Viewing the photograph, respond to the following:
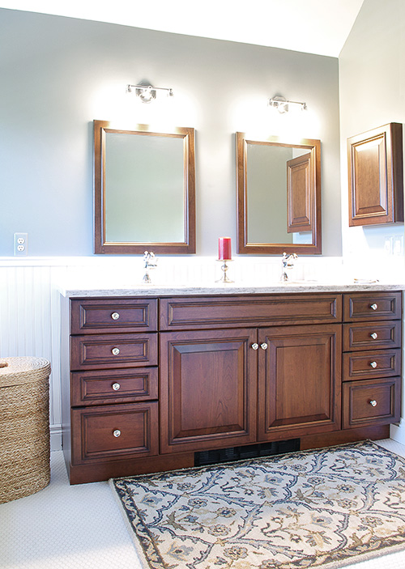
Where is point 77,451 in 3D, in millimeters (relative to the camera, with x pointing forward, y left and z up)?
(1974, 522, -696)

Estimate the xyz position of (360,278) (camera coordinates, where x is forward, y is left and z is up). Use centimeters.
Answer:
(289, -96, 3)

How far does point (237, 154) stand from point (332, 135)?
0.70 meters

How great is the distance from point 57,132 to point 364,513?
232 cm

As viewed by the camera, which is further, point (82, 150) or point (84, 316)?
point (82, 150)

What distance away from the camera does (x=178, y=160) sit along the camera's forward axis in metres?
2.74

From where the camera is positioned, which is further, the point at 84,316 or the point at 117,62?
the point at 117,62

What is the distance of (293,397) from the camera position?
7.57 feet

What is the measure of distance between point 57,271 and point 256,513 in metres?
1.57

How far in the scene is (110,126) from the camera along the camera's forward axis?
8.57 feet

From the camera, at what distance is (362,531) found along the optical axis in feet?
5.40

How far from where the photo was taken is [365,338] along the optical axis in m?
2.47

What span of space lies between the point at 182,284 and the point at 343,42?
6.29 feet

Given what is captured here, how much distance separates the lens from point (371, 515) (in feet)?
5.74

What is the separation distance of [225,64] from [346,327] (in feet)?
5.62

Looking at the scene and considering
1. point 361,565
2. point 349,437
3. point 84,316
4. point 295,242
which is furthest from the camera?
point 295,242

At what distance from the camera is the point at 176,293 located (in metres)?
2.09

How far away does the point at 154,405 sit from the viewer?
2.08 m

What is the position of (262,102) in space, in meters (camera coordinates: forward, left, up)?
(2.93, -0.37, 1.13)

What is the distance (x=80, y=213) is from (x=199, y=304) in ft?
3.08

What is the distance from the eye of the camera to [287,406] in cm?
230

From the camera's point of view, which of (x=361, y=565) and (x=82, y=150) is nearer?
(x=361, y=565)

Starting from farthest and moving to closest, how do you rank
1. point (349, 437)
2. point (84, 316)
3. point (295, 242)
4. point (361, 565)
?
point (295, 242) → point (349, 437) → point (84, 316) → point (361, 565)
